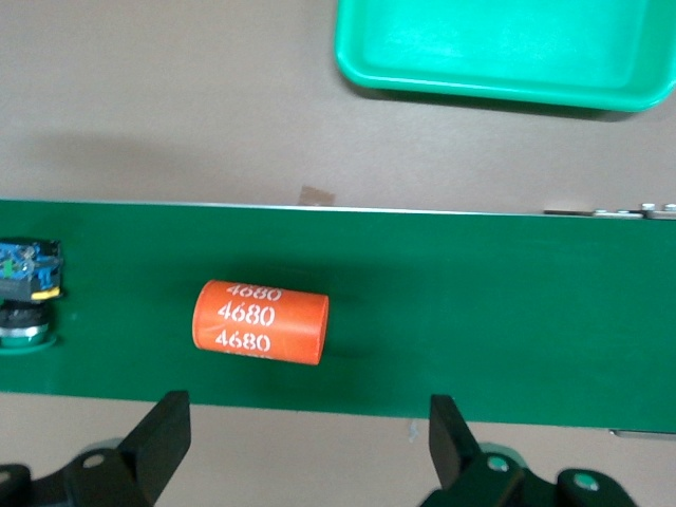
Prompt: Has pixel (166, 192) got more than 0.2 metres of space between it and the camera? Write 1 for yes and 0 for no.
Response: 1

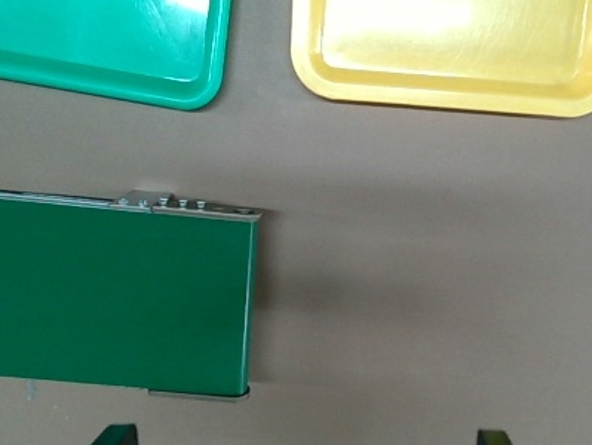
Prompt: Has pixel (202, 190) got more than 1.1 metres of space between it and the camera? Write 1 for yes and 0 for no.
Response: 0

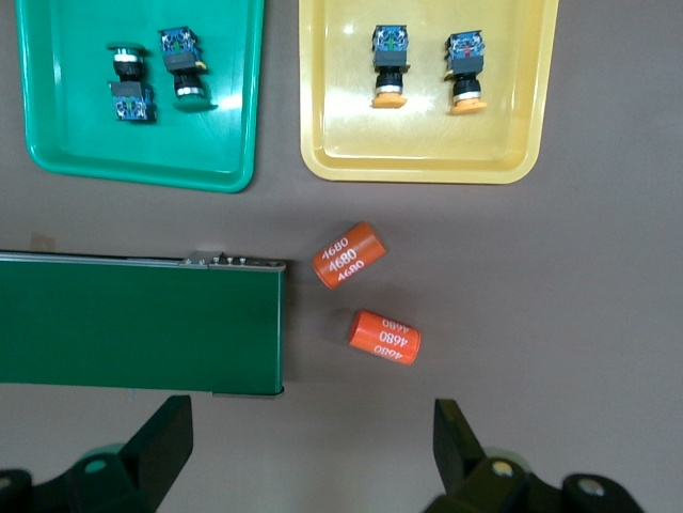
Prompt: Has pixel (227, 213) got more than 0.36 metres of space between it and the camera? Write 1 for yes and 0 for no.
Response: 1

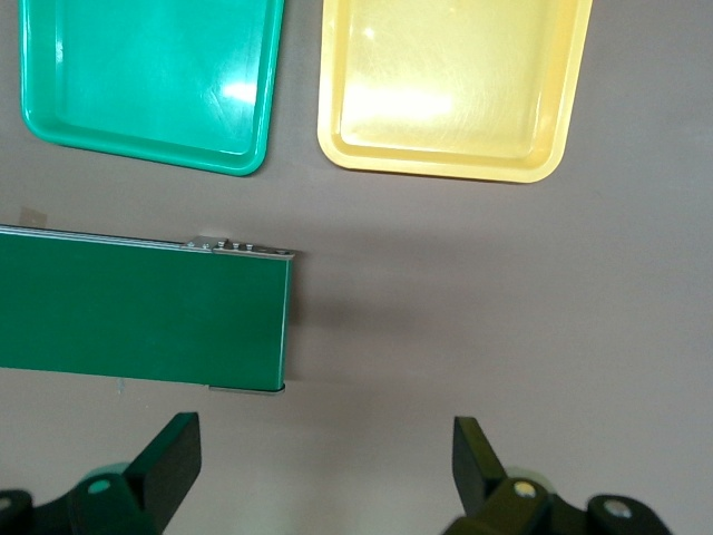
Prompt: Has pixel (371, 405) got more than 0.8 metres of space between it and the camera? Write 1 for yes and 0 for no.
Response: 0

